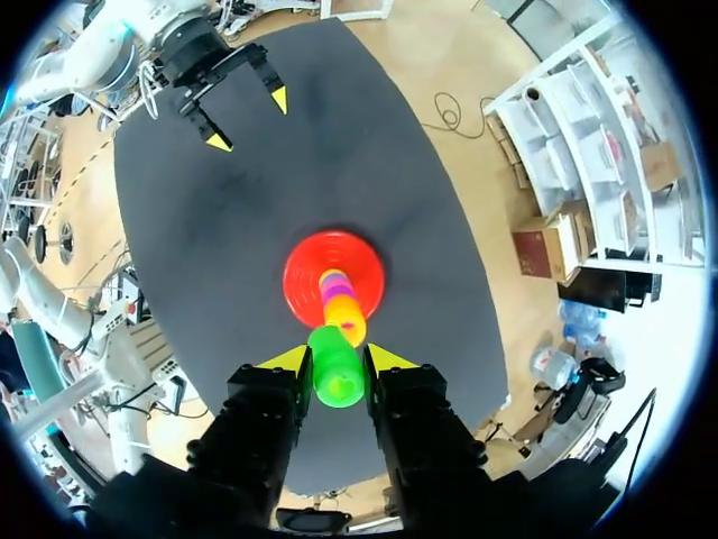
Give the depth of point column 465, row 92 relative to the camera.
a) 66.5 cm b) 39.3 cm c) 112.7 cm
=> c) 112.7 cm
Estimate how far point column 462, row 218 lies from point column 519, row 375 in the physical scene.
a) 276.8 cm b) 109.1 cm c) 173.8 cm d) 440.9 cm
=> c) 173.8 cm
Could you tell me how far apart point column 361, row 286 and point column 505, row 144 really are?
a) 151.6 cm b) 100.6 cm
=> a) 151.6 cm
Give me the difference in range between point column 519, row 375 and point column 462, row 218, the first being farther.
a) 90.3 cm b) 56.2 cm c) 35.0 cm
=> a) 90.3 cm
Find the depth of point column 431, row 185.
a) 59.8 cm b) 87.5 cm c) 27.9 cm d) 40.8 cm
=> d) 40.8 cm
